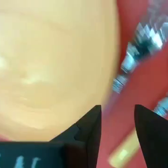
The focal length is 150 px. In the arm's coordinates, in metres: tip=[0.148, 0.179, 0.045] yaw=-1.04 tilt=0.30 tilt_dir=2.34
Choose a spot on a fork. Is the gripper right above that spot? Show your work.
Fork: at (143, 38)
Going straight down, the gripper lands at: (127, 84)
Gap right in the picture ≈ 0.010 m
Gap up in the picture ≈ 0.045 m
Picture right, in the arm's axes = (cos(yaw), sin(yaw)) = (cos(-1.04), sin(-1.04)) = (0.506, -0.862)
Picture up, in the arm's axes = (-sin(yaw), cos(yaw)) = (0.862, 0.506)
Move = gap right * picture right + gap up * picture up = 0.010 * (0.506, -0.862) + 0.045 * (0.862, 0.506) = (0.044, 0.014) m
Goal = tip + move = (0.148, 0.179) + (0.044, 0.014) = (0.192, 0.193) m
Distance to move = sqrt(0.044^2 + 0.014^2) = 0.046 m
Lined up (within 0.02 m)? 0.046 >= 0.02, so no
